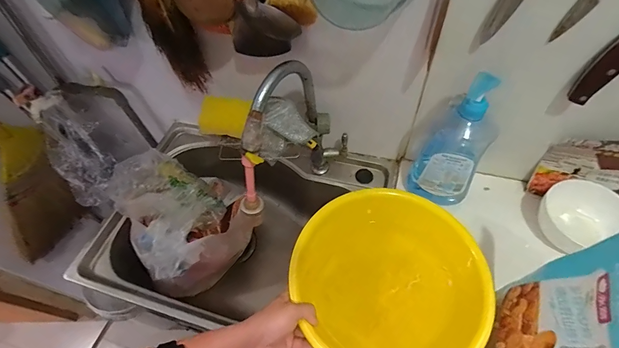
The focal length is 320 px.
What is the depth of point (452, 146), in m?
0.51
